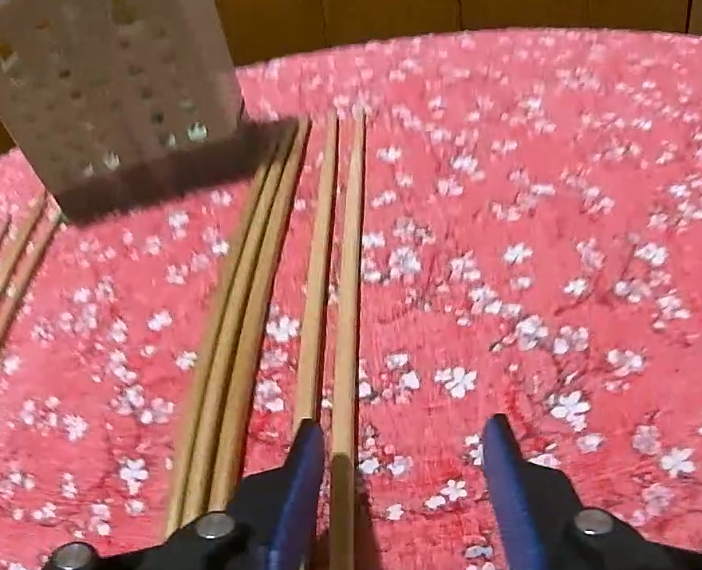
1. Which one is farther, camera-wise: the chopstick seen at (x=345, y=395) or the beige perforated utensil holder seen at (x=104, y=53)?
beige perforated utensil holder
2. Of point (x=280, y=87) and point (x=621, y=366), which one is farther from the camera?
point (x=280, y=87)
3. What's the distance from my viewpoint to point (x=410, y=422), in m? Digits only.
0.15
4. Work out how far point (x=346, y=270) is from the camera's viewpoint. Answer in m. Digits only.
0.19
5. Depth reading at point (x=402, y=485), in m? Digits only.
0.13
